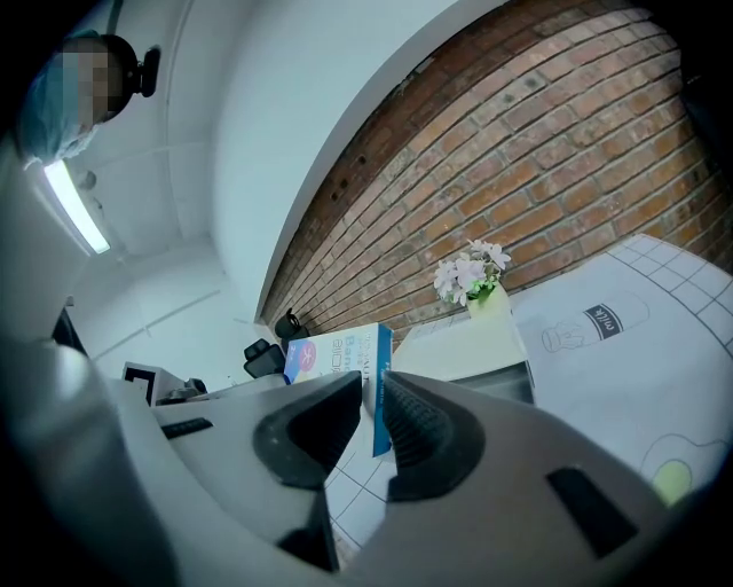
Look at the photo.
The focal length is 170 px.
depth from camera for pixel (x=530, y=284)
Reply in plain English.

The camera sees pixel (x=530, y=284) at a depth of 38 centimeters.

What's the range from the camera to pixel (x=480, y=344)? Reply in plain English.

The depth of pixel (x=480, y=344) is 24 centimeters.

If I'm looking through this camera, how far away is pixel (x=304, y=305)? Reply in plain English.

In this image, the depth of pixel (x=304, y=305) is roughly 123 centimeters.

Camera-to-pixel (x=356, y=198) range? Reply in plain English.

The distance from the camera to pixel (x=356, y=198) is 61 centimeters.

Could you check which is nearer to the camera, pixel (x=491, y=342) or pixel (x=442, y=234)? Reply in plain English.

Between pixel (x=491, y=342) and pixel (x=442, y=234), the one more in the foreground is pixel (x=491, y=342).

